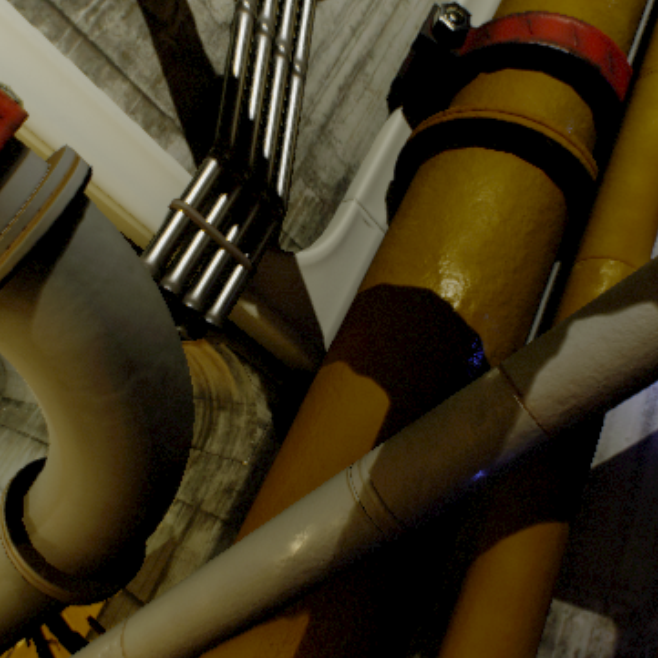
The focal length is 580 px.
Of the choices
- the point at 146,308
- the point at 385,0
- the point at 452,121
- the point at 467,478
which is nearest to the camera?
the point at 467,478

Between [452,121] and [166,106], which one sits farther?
[452,121]

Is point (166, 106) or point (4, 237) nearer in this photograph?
point (4, 237)

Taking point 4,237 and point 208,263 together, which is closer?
point 4,237

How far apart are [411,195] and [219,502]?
1.65m

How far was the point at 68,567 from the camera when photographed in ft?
6.98

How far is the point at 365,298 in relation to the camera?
2.40 m

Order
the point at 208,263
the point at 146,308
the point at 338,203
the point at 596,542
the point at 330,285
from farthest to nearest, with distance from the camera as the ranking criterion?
1. the point at 338,203
2. the point at 330,285
3. the point at 208,263
4. the point at 596,542
5. the point at 146,308

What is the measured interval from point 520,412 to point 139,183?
1.57 metres

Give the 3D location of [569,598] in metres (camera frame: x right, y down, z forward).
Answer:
(0.79, 0.89, 1.91)

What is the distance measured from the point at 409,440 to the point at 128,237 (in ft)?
4.71

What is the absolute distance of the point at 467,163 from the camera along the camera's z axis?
2532mm

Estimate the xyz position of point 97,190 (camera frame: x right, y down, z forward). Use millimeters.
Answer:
(-835, -495, 2089)

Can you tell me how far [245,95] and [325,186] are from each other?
2.00ft

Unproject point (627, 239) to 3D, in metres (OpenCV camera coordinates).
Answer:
(1.06, -0.31, 2.15)

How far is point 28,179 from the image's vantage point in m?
1.48

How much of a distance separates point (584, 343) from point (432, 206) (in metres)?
1.20

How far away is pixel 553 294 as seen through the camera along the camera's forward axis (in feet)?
8.97

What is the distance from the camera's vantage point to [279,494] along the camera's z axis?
6.58 feet

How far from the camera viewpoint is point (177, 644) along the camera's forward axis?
177 cm

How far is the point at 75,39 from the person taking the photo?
2.13m

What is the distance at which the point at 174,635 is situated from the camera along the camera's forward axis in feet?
5.81

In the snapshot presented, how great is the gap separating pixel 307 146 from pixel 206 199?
744 millimetres
